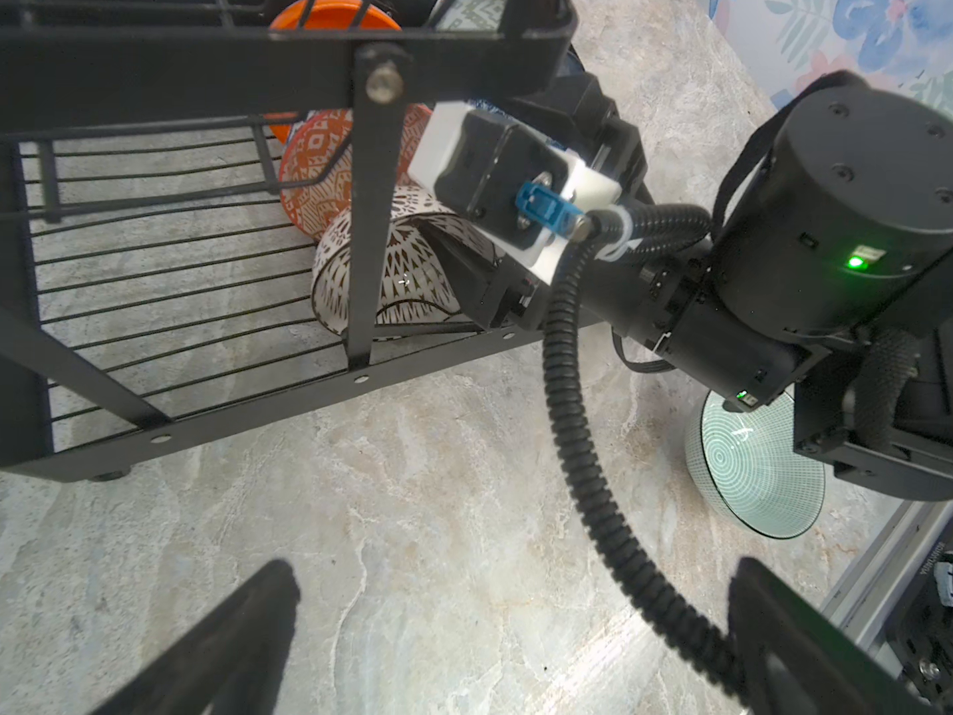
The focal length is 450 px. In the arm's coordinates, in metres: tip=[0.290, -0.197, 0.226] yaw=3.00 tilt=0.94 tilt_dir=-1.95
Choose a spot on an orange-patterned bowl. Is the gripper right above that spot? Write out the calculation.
Orange-patterned bowl: at (313, 203)
Going straight down, the gripper lands at: (406, 561)
Offset right in the picture ≈ -0.083 m
Offset up in the picture ≈ 0.202 m
Picture right, in the arm's axes = (cos(yaw), sin(yaw)) = (cos(3.00), sin(3.00)) = (-0.990, 0.141)
Picture up, in the arm's axes = (-sin(yaw), cos(yaw)) = (-0.141, -0.990)
Move = offset right × picture right + offset up × picture up = -0.083 × (-0.990, 0.141) + 0.202 × (-0.141, -0.990) = (0.054, -0.212) m
Target = tip + move = (0.290, -0.197) + (0.054, -0.212) = (0.344, -0.409) m
Length of the move = √(0.054² + (-0.212)²) = 0.219 m
Lined up (within 0.02 m)? 0.219 ≥ 0.02, so no
